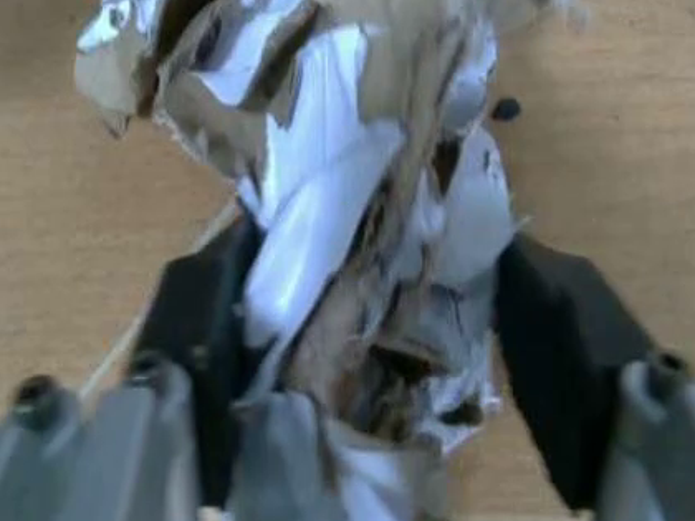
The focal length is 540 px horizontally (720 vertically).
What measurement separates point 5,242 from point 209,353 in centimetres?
10.9

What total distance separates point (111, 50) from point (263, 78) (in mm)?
43

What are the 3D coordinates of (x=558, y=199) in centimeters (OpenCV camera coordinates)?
(5.3, -1.2, 14.0)

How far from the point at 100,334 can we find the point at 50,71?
72 millimetres

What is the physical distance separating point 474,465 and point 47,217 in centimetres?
13.3

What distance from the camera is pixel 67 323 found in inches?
5.81

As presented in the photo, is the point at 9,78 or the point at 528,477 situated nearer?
the point at 528,477

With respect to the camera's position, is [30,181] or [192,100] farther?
[30,181]

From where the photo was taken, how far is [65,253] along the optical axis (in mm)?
152

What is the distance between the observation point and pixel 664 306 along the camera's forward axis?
0.432ft

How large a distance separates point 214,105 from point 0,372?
0.304 ft

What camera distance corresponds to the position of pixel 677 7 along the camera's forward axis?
149 mm

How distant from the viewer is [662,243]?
5.32 inches

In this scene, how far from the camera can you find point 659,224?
5.36 inches

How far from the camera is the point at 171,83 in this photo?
0.12m

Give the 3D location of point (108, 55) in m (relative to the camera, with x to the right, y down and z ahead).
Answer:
(-0.060, -0.038, 0.127)

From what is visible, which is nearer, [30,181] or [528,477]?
[528,477]

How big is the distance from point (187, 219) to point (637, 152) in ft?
0.40

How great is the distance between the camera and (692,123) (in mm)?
141

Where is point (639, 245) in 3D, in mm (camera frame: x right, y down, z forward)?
(71, -3, 136)

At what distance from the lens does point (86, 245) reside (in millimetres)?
152
